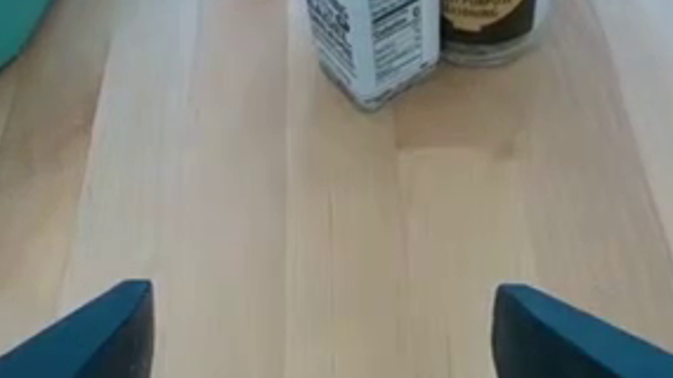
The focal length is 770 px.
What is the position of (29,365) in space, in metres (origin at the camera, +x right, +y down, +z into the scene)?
(-0.031, 0.018, 0.074)

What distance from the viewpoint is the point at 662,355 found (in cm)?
8.6

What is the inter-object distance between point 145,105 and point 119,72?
29 mm

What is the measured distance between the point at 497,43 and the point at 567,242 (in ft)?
0.30

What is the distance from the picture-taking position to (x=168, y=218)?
32.0 cm

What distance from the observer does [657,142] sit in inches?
12.55

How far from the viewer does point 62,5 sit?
0.41 m

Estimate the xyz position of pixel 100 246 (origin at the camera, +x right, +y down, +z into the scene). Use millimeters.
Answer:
(-101, 25, 316)

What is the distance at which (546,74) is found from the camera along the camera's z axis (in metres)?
0.34

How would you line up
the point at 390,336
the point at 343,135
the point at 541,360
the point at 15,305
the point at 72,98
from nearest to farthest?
the point at 541,360, the point at 390,336, the point at 15,305, the point at 343,135, the point at 72,98

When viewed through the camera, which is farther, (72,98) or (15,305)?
(72,98)

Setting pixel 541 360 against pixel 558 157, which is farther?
pixel 558 157

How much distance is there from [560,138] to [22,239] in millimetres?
232

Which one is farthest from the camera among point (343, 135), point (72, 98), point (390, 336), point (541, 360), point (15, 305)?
point (72, 98)

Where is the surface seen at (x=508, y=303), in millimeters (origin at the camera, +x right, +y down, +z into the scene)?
(22, 15, 104)

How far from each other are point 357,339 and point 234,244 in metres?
0.07

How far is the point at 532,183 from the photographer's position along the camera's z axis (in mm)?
313

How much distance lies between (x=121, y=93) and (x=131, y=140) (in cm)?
3.1

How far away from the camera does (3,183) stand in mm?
340

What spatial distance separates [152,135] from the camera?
34.7cm

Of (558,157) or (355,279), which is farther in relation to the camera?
(558,157)

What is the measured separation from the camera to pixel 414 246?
0.992ft

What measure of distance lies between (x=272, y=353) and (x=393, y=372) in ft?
0.14
